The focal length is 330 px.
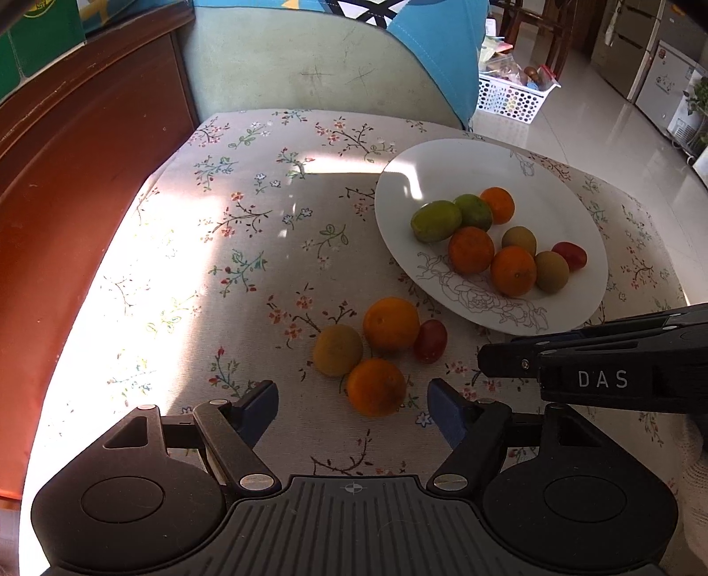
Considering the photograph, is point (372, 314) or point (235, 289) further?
point (235, 289)

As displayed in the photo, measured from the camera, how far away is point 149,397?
174mm

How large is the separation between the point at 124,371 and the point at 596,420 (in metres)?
0.323

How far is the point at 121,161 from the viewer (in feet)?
0.734

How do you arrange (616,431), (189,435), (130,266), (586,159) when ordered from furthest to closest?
1. (586,159)
2. (130,266)
3. (616,431)
4. (189,435)

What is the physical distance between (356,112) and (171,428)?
34.4 cm

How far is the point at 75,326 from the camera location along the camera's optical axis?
19.3 cm

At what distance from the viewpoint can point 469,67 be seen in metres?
0.250

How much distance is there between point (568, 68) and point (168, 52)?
3.002 metres

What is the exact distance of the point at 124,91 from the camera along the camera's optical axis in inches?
7.52

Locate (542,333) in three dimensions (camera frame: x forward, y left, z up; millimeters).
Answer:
(191, -122, -18)

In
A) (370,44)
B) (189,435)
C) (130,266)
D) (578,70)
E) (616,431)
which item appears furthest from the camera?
(578,70)

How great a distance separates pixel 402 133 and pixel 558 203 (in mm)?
167

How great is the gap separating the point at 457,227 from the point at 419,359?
9.4 centimetres

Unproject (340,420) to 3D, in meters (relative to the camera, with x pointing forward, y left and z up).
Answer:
(0.176, 0.008, -0.063)

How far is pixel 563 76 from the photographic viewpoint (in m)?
1.554

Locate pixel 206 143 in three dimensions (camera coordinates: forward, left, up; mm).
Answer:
(295, 158, 172)

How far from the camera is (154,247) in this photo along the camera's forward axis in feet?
0.757

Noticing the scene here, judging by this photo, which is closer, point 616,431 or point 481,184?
point 616,431

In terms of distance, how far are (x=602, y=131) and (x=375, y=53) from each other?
1.616 m

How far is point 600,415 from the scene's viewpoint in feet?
0.567

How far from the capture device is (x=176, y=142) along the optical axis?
297mm

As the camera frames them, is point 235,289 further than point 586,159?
No
